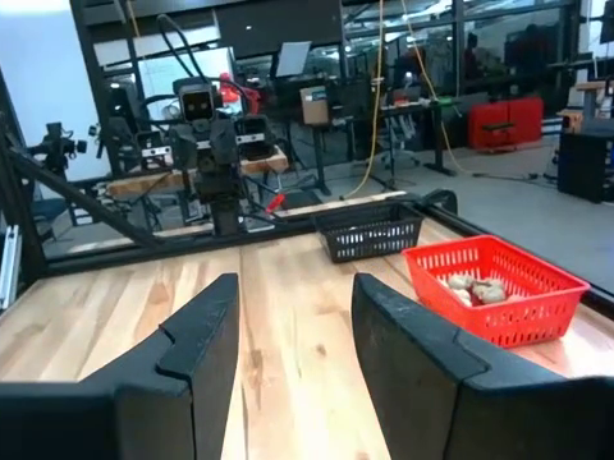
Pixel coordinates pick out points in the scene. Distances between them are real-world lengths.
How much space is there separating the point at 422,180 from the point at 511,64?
75.73 inches

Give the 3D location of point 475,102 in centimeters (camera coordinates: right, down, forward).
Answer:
(190.0, -145.3, 495.6)

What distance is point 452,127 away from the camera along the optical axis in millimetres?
4996

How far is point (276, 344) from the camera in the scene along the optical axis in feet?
1.47

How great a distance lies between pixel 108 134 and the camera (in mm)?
2175

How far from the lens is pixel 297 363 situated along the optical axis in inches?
16.23

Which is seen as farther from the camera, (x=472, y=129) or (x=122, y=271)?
(x=472, y=129)

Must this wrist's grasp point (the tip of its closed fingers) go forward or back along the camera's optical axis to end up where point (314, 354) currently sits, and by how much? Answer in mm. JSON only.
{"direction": "forward", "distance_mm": 314}

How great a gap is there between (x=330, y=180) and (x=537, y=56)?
9.192 feet

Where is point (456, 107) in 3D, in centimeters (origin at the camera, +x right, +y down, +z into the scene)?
(167.2, -138.7, 491.1)

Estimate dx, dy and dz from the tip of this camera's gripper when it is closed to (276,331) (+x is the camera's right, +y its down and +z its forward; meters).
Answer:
(-0.034, 0.096, 0.361)

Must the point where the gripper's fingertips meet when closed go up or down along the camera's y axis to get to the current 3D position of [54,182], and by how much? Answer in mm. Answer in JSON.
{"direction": "up", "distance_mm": 100}

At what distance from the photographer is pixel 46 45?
215.8 centimetres

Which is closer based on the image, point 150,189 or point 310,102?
point 150,189

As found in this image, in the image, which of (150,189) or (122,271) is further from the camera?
(150,189)

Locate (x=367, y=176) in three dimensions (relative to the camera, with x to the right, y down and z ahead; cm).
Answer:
(61.2, -54.9, 440.5)

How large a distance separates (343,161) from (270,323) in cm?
435.0

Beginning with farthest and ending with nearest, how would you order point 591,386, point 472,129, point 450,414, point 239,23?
point 472,129 → point 239,23 → point 450,414 → point 591,386

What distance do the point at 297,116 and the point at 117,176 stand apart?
2.83 metres

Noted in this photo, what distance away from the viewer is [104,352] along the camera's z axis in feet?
1.52

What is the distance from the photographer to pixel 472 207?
3.39 meters

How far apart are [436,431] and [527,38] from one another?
5.80 m

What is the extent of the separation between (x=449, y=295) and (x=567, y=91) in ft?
18.84

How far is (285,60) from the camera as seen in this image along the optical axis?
14.141ft

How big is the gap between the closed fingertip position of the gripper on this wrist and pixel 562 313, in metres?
0.36

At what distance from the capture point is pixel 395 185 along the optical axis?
415.2 centimetres

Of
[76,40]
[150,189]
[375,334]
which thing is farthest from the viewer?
[76,40]
